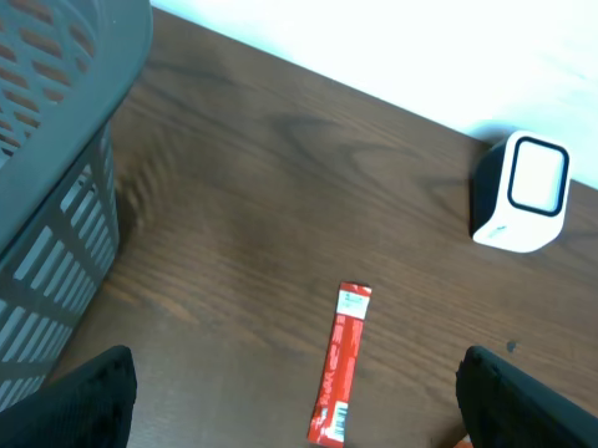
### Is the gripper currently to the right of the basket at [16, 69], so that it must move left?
yes

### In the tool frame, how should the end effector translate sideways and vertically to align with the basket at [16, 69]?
left by 0.173 m, up by 0.050 m

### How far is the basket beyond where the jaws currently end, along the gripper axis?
0.193 m

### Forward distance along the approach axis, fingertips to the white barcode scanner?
0.362 m

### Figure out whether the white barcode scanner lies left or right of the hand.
right

